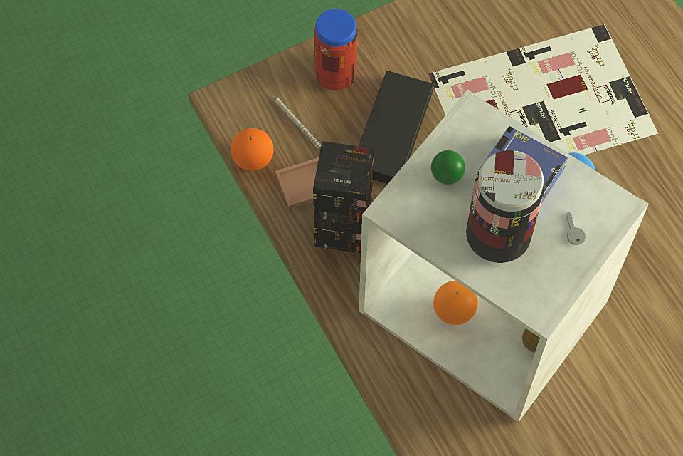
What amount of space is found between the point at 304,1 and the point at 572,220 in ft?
5.806

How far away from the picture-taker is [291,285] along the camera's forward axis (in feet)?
10.118

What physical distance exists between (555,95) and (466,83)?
0.138 m

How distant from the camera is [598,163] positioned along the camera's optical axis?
2.156 metres

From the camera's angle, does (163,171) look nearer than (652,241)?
No

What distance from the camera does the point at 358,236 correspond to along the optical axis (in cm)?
203.7

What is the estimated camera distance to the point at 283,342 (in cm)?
302.5

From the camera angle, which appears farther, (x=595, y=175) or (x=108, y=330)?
(x=108, y=330)

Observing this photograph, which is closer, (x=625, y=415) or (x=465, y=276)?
(x=465, y=276)

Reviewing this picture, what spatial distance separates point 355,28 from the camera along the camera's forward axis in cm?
210.2

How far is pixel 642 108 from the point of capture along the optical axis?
7.213 ft

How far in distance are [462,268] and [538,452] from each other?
1.164 ft

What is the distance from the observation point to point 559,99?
7.236 ft

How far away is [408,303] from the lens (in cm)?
204.2

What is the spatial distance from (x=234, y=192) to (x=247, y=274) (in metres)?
0.203

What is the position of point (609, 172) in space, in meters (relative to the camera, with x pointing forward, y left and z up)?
(2.149, -0.402, 0.083)

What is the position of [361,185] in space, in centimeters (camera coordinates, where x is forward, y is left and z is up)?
(192.9, -2.6, 5.7)
